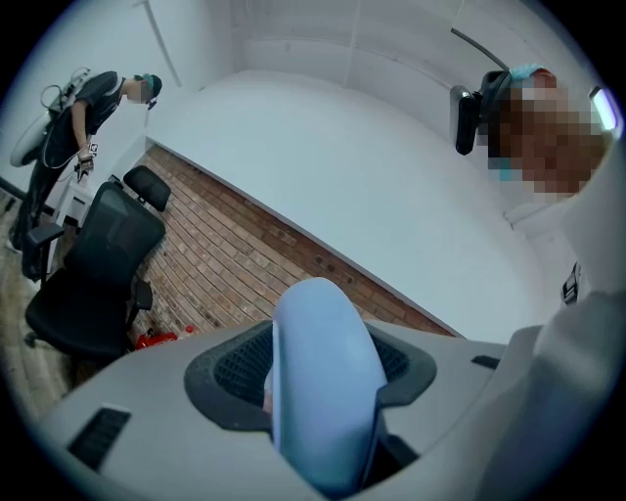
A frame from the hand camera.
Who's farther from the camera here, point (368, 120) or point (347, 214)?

point (368, 120)

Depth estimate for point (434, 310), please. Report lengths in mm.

631

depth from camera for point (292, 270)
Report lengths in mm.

783

